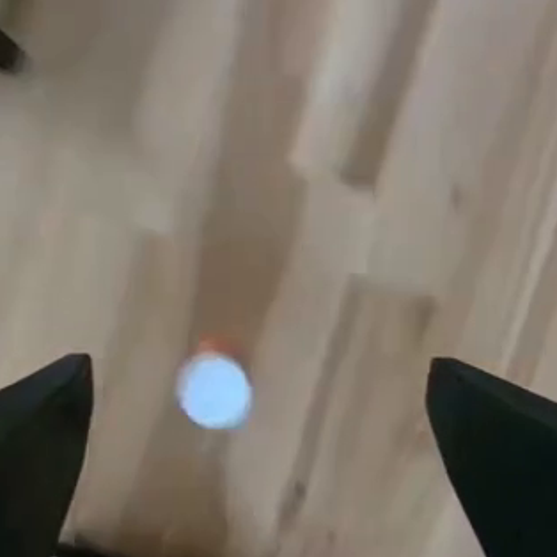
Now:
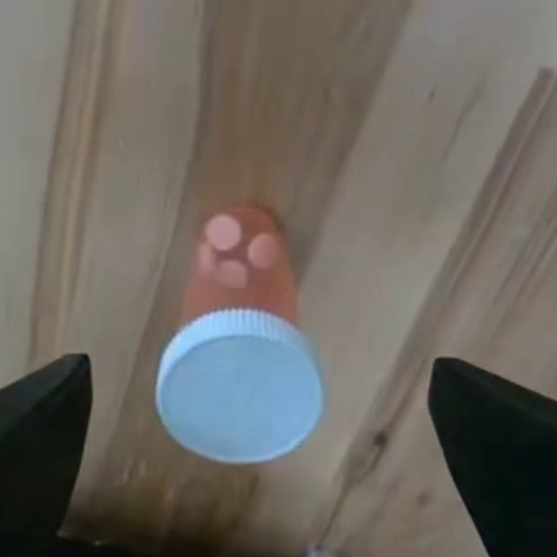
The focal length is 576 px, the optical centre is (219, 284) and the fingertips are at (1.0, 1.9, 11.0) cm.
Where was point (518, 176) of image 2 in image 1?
[349, 327]
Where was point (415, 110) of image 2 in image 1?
[298, 294]
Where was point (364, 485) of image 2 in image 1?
[294, 527]
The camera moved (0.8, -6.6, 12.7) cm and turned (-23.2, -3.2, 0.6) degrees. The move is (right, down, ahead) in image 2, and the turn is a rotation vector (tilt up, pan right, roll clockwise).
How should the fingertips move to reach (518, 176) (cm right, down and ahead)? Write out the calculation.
In image 1: (349, 327)
Lens distortion: small
With the camera's turn undone = (349, 327) rotated by (23.2, 3.2, -0.6) degrees = (391, 84)
Disparity in x = 391 - 518 = -127 px
Pixels from centre = 391 - 219 = 172 px
Depth = (focal length · move right - pixels from centre · move ahead) / disparity = (576 · 0.8 - 172 · 12.7) / (-127) = (460.8 - 2184.4) / (-127) = -1723.6 / (-127) = 13.6 cm
Right of the camera = (x - centre x) · depth / focal length = (518 - 219) · 13.6 / 576 = 7.1 cm
Down from the camera = (y - centre y) · depth / focal length = (176 - 284) · 13.6 / 576 = -2.5 cm
From the fingertips = (right, down, depth) - fingertips = (7.1, -2.5, 13.6) - (1.0, 1.9, 11.0) = (6.1, -4.4, 2.6) cm
Between the fingers? no
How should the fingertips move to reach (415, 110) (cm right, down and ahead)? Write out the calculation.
In image 1: (298, 294)
Lens distortion: small
With the camera's turn undone = (298, 294) rotated by (23.2, 3.2, -0.6) degrees = (338, 47)
Disparity in x = 338 - 415 = -77 px
Pixels from centre = 338 - 219 = 119 px
Depth = (focal length · move right - pixels from centre · move ahead) / disparity = (576 · 0.8 - 119 · 12.7) / (-77) = (460.8 - 1511.3) / (-77) = -1050.5 / (-77) = 13.6 cm
Right of the camera = (x - centre x) · depth / focal length = (415 - 219) · 13.6 / 576 = 4.6 cm
Down from the camera = (y - centre y) · depth / focal length = (110 - 284) · 13.6 / 576 = -4.1 cm
From the fingertips = (right, down, depth) - fingertips = (4.6, -4.1, 13.6) - (1.0, 1.9, 11.0) = (3.6, -6.0, 2.6) cm
Between the fingers? no
